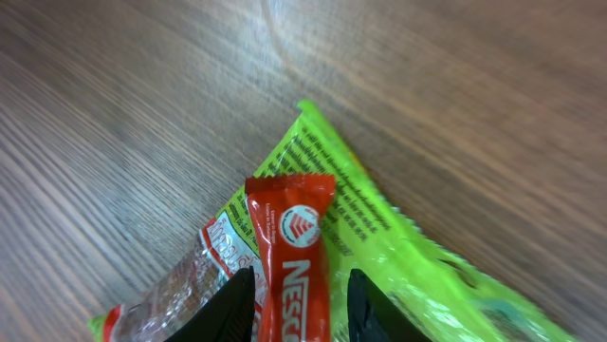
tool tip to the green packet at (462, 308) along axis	1 cm
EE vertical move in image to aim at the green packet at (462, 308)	down
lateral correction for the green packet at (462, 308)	right
